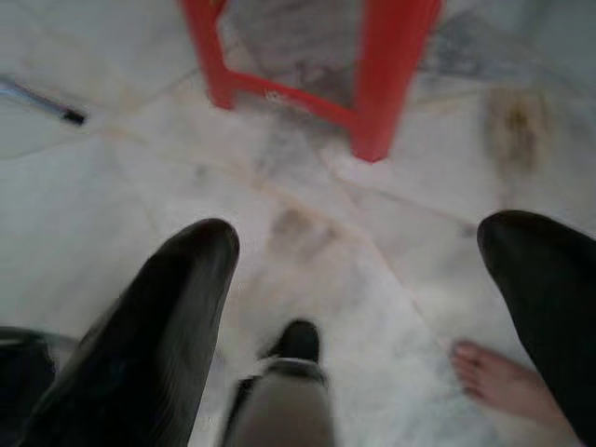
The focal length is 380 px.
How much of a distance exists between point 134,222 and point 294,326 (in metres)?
0.336

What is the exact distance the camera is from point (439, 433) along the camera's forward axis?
60.3 centimetres

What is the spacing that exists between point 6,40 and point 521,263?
1065 mm

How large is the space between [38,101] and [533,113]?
0.881 metres

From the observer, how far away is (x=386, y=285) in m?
0.630

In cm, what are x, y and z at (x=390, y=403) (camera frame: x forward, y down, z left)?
(61.0, 29.5, -14.7)

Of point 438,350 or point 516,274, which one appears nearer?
point 516,274

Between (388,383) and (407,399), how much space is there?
0.038m

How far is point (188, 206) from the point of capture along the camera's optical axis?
2.196 feet

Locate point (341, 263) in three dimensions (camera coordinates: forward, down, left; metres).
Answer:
(0.641, 0.071, -0.070)

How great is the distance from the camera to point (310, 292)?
637mm

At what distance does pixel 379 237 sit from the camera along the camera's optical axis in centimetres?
64.1

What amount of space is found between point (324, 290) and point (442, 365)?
0.225 meters

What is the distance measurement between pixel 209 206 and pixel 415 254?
36.4 cm

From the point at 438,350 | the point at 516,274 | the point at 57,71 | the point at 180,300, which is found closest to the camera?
the point at 180,300

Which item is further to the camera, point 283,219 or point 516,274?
point 283,219

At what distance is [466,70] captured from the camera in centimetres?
67.4

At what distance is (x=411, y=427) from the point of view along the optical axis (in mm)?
606

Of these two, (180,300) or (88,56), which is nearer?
(180,300)

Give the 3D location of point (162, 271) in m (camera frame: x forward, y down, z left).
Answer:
(0.068, 0.009, 0.025)

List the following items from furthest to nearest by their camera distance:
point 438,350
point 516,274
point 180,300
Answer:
point 438,350 > point 516,274 > point 180,300

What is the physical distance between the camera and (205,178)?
0.674 m

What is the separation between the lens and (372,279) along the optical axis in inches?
24.93
